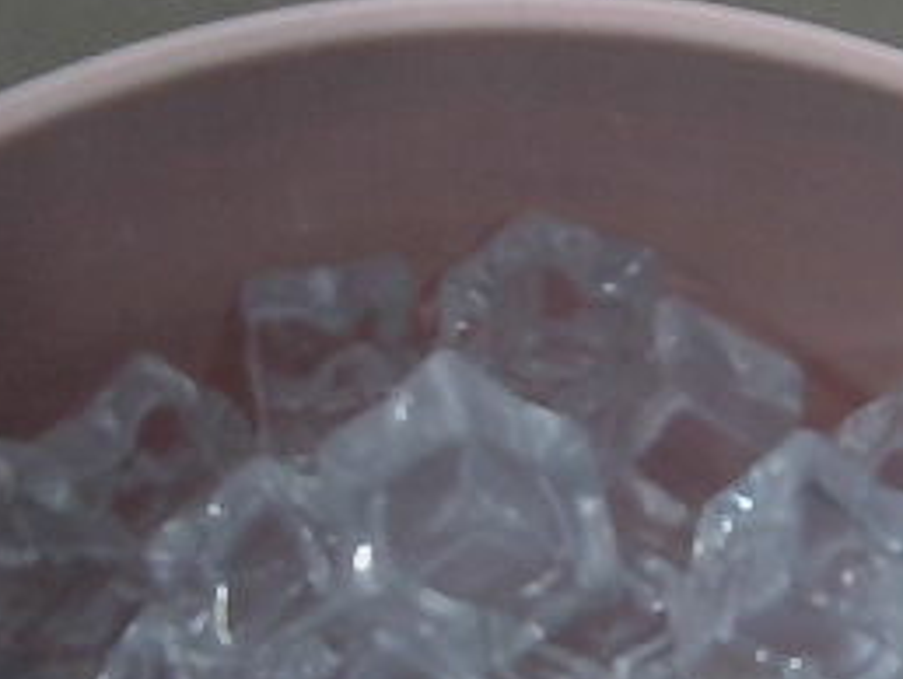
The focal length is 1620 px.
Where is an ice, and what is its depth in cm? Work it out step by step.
Position in the image: (330, 341)
Endpoints: (246, 368), (419, 344)
Size in the image = sqrt((419 - 246)^2 + (368 - 344)^2) = 175 px
Actual size: about 1.8 cm
Depth = focal length * actual size / size in the image = 1620 * 1.8 / 175 = 16.7 cm
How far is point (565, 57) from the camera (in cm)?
13.5
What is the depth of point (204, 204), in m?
0.150
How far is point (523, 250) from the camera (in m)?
0.171
